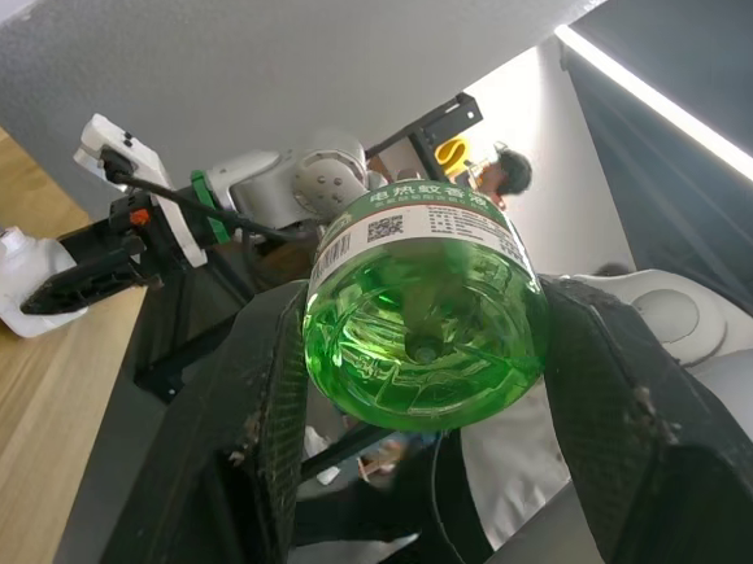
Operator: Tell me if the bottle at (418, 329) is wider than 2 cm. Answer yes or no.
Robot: yes
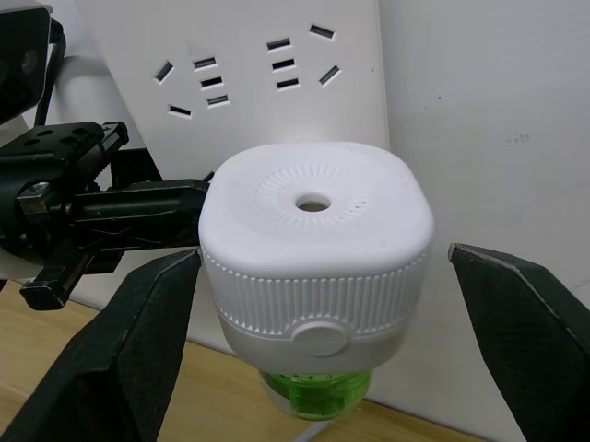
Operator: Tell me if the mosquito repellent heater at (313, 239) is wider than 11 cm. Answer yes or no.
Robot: no
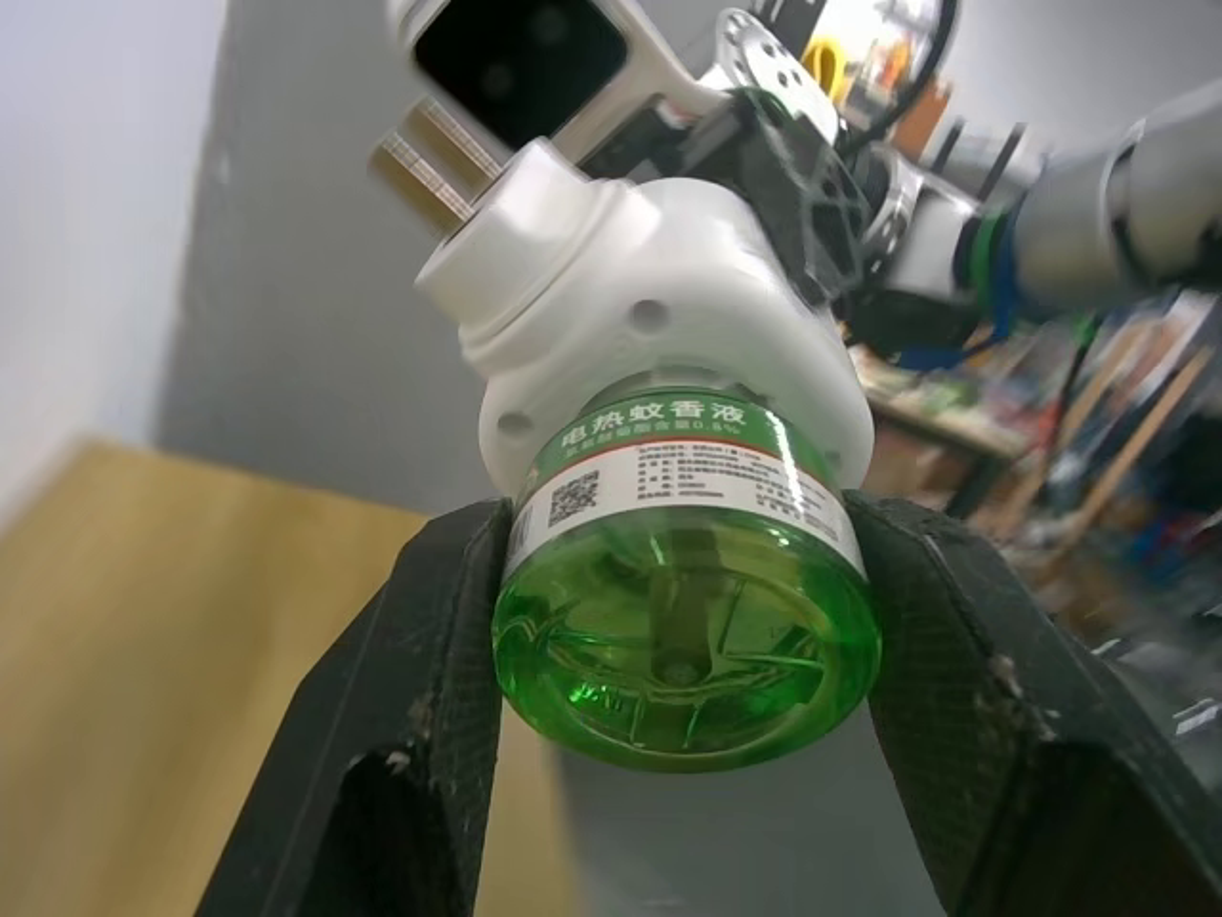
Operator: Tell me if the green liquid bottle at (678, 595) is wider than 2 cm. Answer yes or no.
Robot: yes
